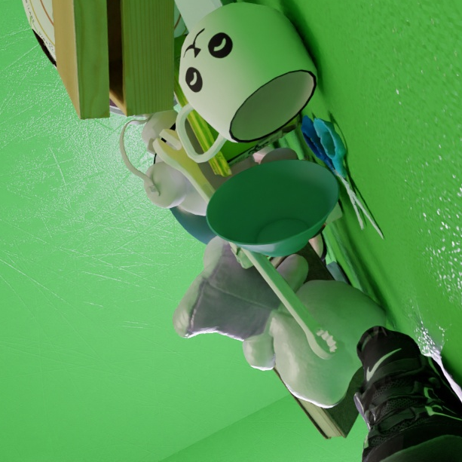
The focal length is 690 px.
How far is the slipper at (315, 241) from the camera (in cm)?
92.9
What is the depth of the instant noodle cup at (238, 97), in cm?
66.6
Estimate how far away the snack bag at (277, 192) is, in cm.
70.1
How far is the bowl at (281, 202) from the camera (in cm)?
62.8
